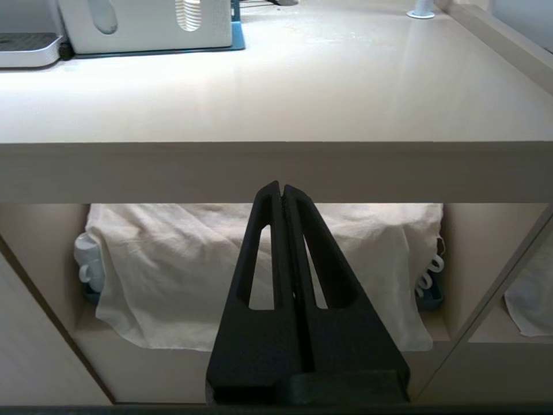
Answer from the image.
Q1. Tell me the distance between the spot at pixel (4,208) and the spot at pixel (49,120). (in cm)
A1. 18.8

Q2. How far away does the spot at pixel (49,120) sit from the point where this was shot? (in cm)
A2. 47.1

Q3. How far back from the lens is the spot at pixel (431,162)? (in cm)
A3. 47.4

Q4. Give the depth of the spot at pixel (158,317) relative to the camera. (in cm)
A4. 80.0

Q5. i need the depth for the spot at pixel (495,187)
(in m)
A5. 0.508

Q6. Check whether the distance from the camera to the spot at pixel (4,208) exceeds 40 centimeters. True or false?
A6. True

